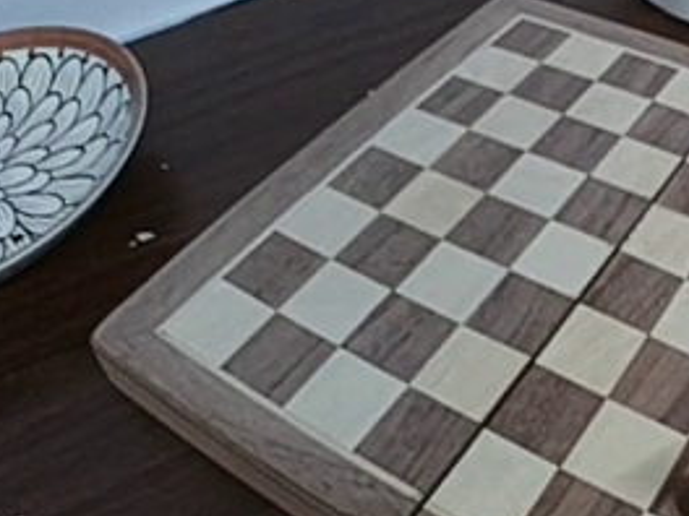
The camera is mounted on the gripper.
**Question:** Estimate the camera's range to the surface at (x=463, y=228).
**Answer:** 33.4cm

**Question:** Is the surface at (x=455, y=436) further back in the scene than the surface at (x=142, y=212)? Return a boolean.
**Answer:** False

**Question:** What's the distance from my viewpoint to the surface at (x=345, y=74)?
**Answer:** 46.0cm

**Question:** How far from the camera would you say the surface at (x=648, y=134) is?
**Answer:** 35.8cm

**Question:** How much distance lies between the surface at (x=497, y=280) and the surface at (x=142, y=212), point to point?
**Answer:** 18.0cm

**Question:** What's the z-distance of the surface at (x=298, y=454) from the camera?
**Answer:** 27.5cm

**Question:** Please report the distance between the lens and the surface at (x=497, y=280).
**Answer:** 31.3cm

